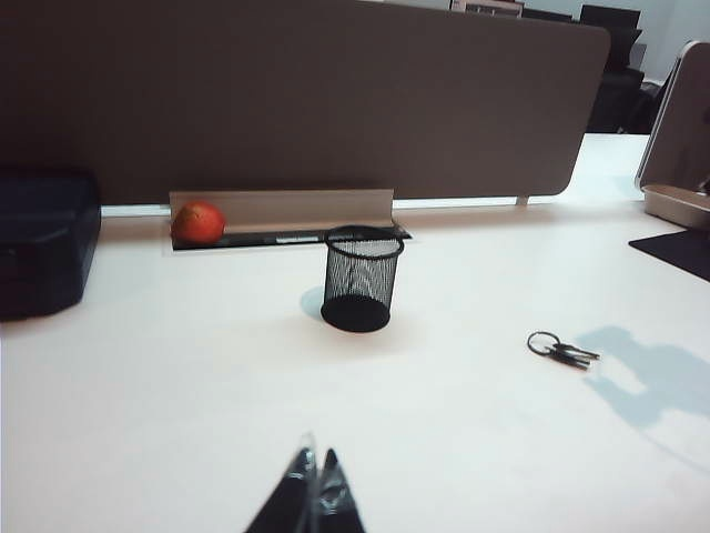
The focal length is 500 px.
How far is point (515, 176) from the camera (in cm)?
100.7
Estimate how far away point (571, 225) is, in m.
0.973
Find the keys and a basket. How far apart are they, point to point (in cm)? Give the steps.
Keys: at (560, 350), depth: about 57.2 cm
Basket: at (363, 279), depth: about 54.7 cm
Offset in the image plane: about 23.8 cm
Depth offset = 57.2 - 54.7 = 2.5 cm
Straight-line distance = sqrt(offset in the image plane^2 + depth offset^2) = sqrt(23.8^2 + 2.5^2) = 23.9 cm
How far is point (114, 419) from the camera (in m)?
0.418
